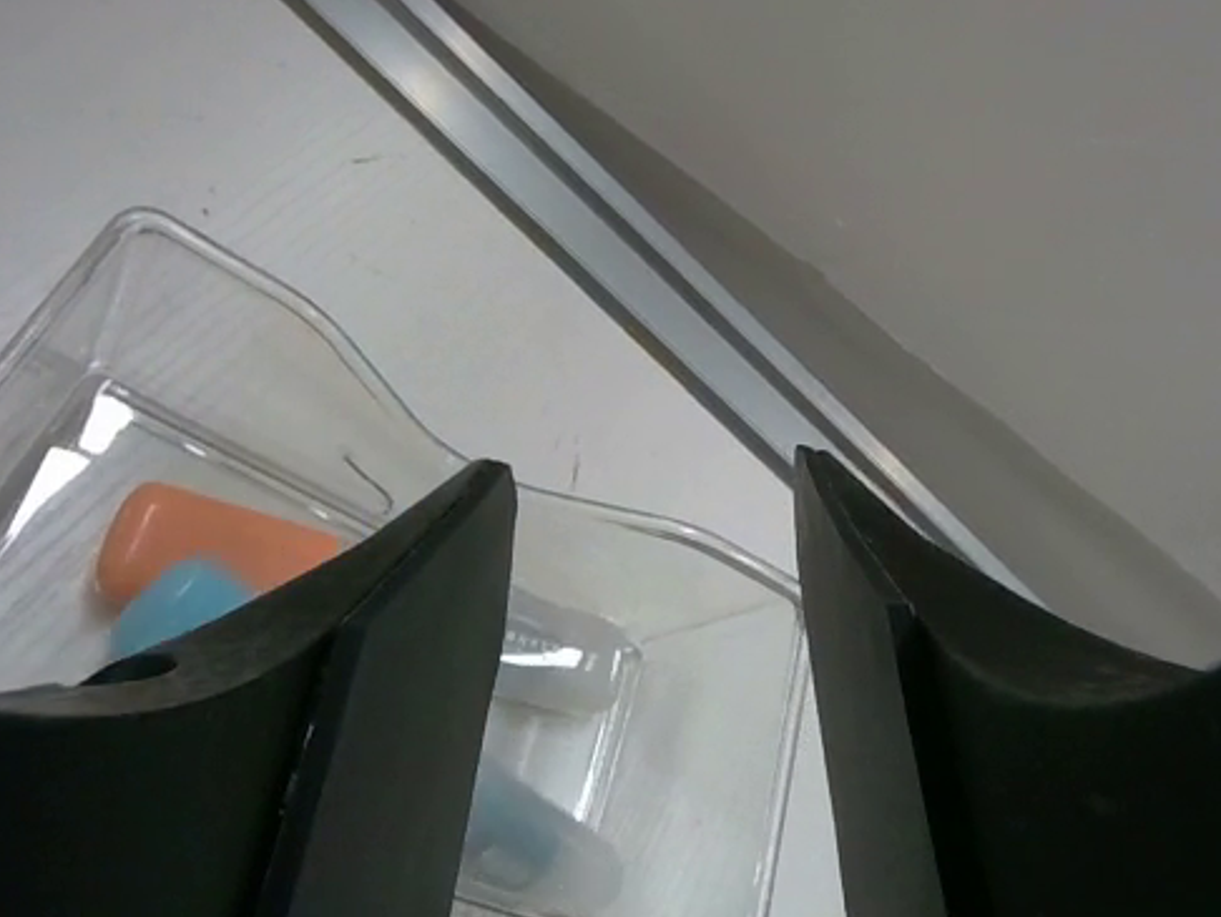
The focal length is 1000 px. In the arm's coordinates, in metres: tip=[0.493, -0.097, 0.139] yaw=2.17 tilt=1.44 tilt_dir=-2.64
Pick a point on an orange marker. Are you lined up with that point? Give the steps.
Orange marker: at (167, 526)
Where the gripper would land if lowered vertically: (399, 638)
Offset right in the image ≈ -0.055 m
Offset up in the image ≈ 0.008 m
Image right, in the arm's axes = (cos(yaw), sin(yaw)) = (cos(2.17), sin(2.17)) = (-0.564, 0.826)
Image up, in the arm's axes = (-sin(yaw), cos(yaw)) = (-0.826, -0.564)
Move = offset right * image right + offset up * image up = -0.055 * (-0.564, 0.826) + 0.008 * (-0.826, -0.564) = (0.024, -0.050) m
Target = tip + move = (0.493, -0.097) + (0.024, -0.050) = (0.517, -0.147) m
Distance to move = sqrt(0.024^2 + (-0.050)^2) = 0.055 m
Lined up (within 0.02 m)? 0.055 >= 0.02, so no
